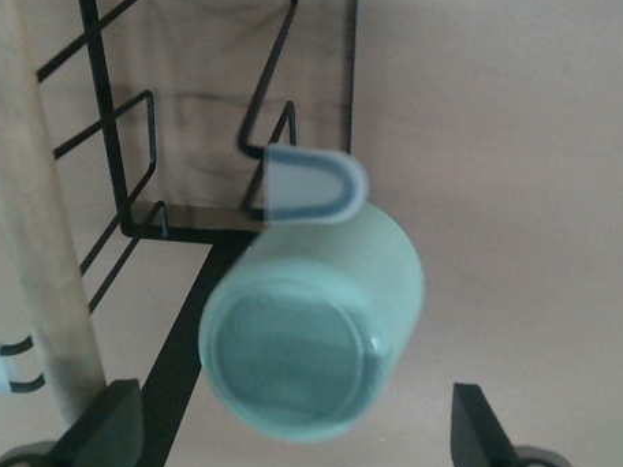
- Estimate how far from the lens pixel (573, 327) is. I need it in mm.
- It's roughly 331 mm from the lens.
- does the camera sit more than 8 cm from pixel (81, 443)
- Yep.
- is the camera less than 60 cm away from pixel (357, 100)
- Yep.
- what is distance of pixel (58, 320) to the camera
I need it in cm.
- Depth: 12.4 cm.
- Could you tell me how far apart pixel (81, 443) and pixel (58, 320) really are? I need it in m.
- 0.028 m or so.
